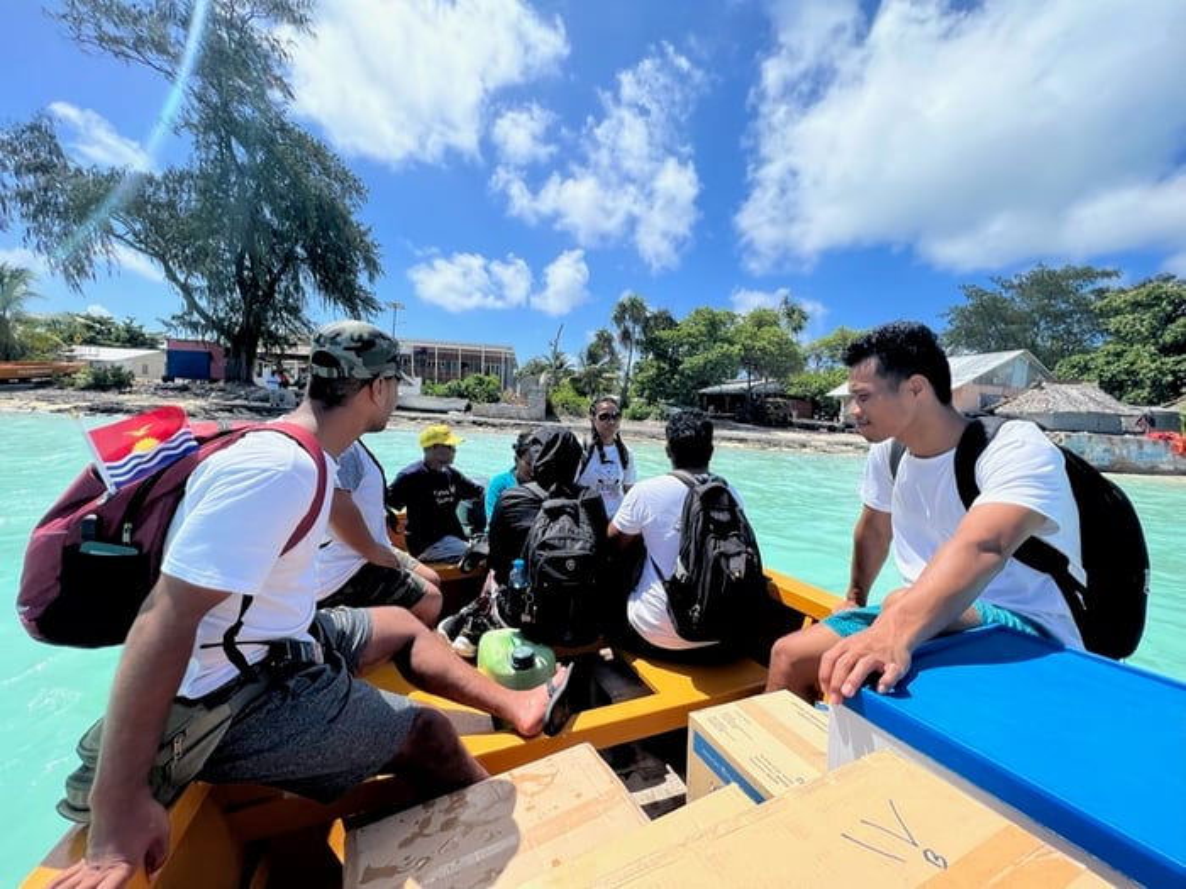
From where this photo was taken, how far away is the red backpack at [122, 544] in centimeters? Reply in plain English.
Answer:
The red backpack at [122, 544] has a depth from the camera of 99.8 centimeters.
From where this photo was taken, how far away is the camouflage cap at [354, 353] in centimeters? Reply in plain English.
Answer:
The camouflage cap at [354, 353] has a depth from the camera of 129.5 centimeters.
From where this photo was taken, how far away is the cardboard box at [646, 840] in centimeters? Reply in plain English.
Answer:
The cardboard box at [646, 840] has a depth from the camera of 87.3 centimeters.
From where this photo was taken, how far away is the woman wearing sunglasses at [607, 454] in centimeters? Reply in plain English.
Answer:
The woman wearing sunglasses at [607, 454] has a depth from the camera of 340.0 centimeters.
